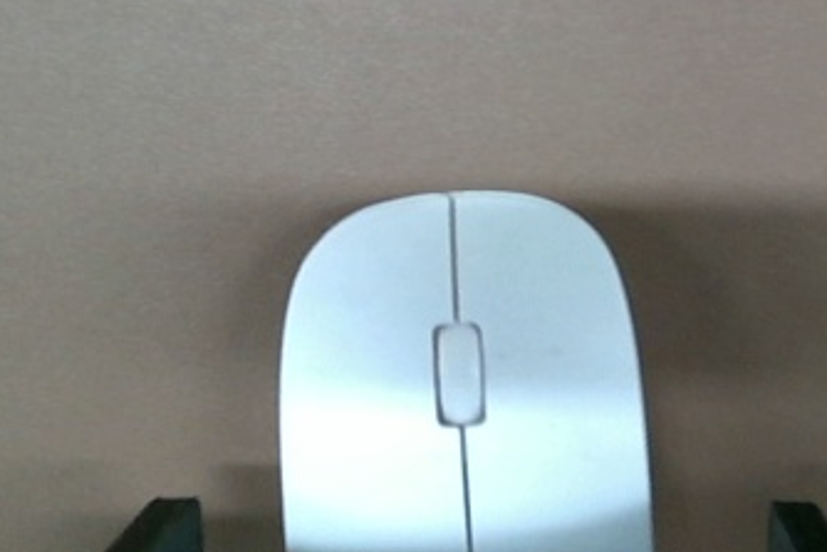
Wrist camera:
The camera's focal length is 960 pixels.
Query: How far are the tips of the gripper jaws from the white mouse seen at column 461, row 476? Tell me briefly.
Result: Straight-line range from the fingertips to the white mouse seen at column 461, row 476: 21 millimeters.
